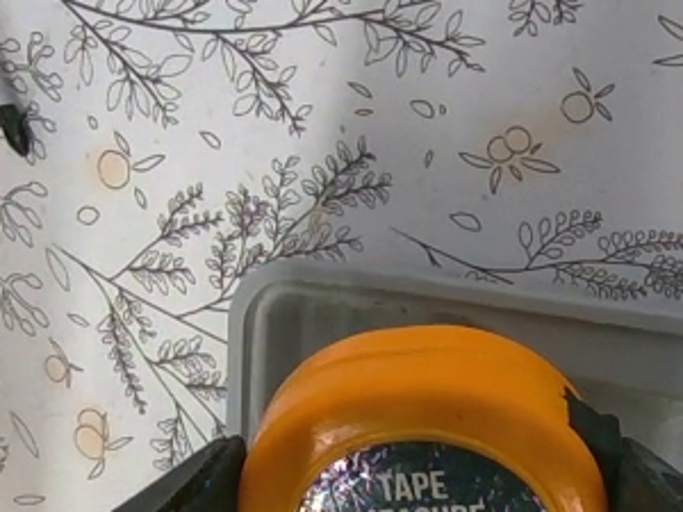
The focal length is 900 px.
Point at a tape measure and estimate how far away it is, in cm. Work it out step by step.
Position in the image: (424, 506)
Endpoints: (239, 505), (603, 492)
Span in the image = √((603 − 239)² + (505 − 492)²) = 364 px
True span ≈ 5.5 cm
Distance = focal length × true span / span in the image = 900 × 5.5 / 364 = 13.6 cm
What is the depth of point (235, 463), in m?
0.140
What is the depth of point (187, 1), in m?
0.189
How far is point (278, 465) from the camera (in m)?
0.132
